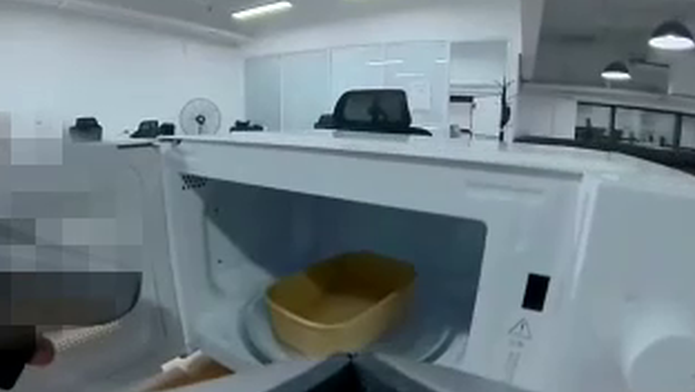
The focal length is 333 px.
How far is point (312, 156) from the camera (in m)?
0.225
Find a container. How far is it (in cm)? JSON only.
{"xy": [337, 299], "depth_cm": 41.1}
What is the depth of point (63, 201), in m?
0.224
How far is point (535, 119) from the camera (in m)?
6.465
